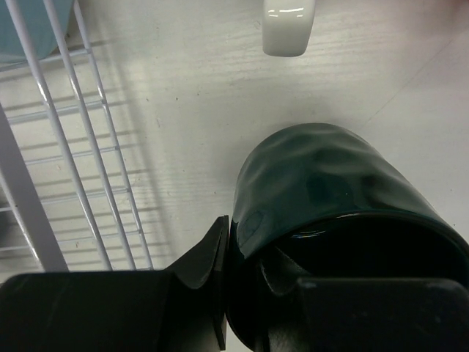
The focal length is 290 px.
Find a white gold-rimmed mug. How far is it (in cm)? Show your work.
Pixel: (287, 18)
Opposite edges: (262, 28), (311, 28)
Size in pixels = 311 - 262 = 49 px
Actual size ≈ 1.5 cm
Distance from the camera = focal length × actual size / size in pixels = 290 × 1.5 / 49 = 8.9 cm
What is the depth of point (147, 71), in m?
0.190
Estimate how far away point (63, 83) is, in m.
0.198
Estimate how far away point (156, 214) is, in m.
0.224
